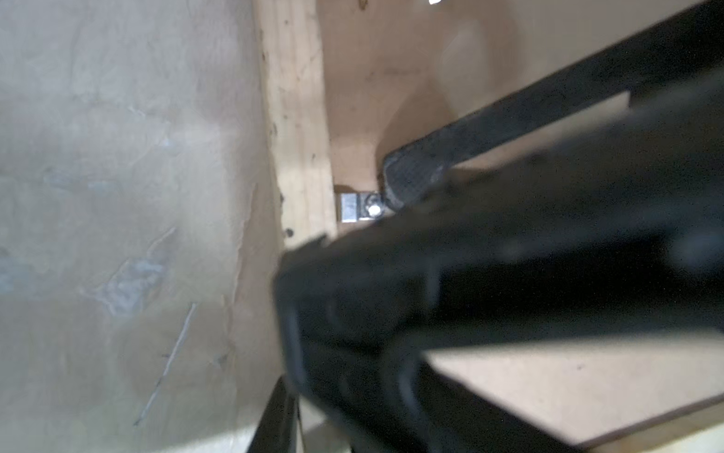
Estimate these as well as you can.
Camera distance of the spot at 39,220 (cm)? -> Approx. 8 centimetres
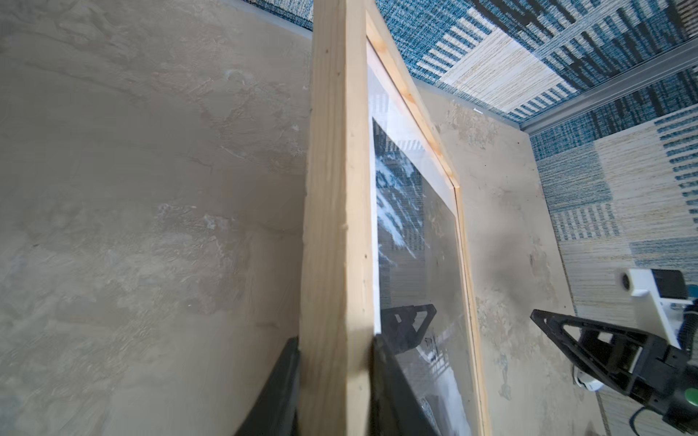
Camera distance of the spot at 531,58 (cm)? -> Approx. 45 centimetres
